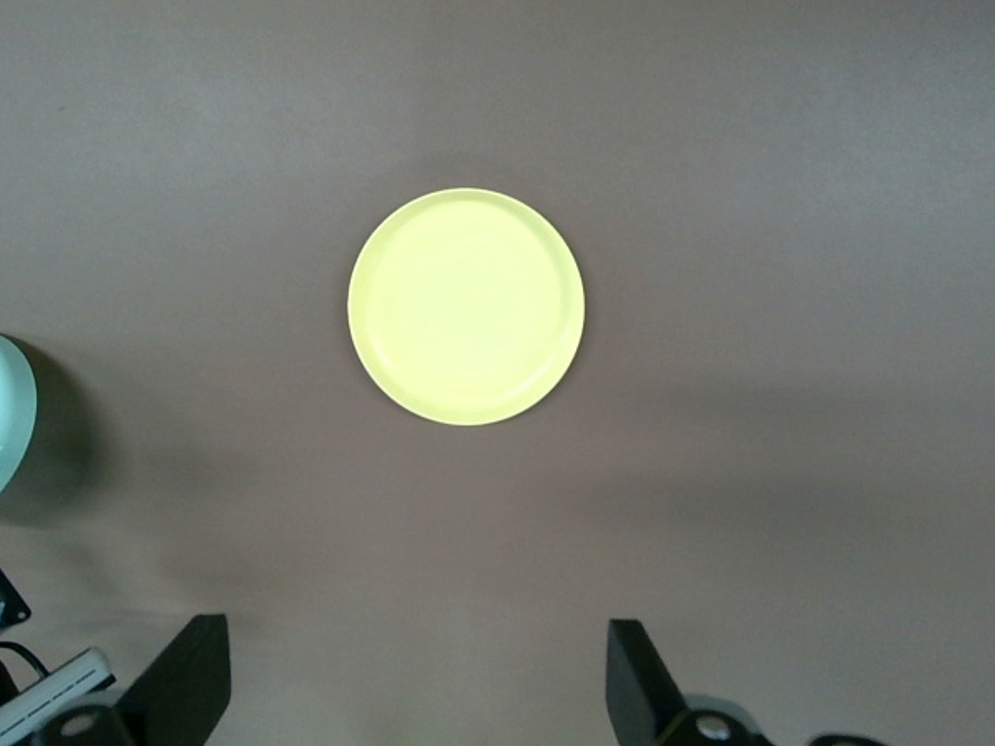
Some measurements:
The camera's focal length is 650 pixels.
Projected onto the approach axis, the distance from the fingertips to the yellow plate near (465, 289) comes to 0.366 m.
The lateral and vertical move bringing the gripper in line with the yellow plate is 0.013 m to the right and 0.107 m up.
